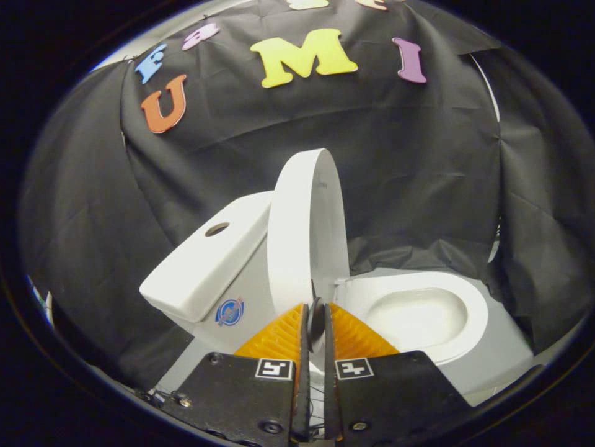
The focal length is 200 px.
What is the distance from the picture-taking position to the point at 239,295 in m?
0.263

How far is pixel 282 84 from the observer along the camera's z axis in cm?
66.2

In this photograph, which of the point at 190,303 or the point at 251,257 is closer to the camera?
the point at 190,303

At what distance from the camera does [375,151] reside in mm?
823

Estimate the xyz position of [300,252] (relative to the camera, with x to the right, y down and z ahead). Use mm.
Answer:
(2, 24, 143)

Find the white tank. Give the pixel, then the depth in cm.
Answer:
(207, 261), 25.1 cm

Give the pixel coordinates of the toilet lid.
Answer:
(307,230)

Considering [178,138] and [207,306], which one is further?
[178,138]

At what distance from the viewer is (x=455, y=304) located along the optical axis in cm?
37.5

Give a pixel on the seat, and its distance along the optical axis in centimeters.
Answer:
(475, 310), 29.2 centimeters

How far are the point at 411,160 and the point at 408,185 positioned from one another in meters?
0.155

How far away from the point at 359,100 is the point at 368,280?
0.823 metres

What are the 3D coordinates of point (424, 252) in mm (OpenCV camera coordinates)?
(781, 209, 1042)

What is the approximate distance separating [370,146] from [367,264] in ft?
2.676

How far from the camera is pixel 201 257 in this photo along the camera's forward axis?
0.881 feet

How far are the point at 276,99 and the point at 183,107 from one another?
48.2cm

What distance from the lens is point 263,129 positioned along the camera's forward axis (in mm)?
797

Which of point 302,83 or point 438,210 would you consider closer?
point 302,83

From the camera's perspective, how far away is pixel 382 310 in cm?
47.2

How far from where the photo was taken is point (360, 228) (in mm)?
1078
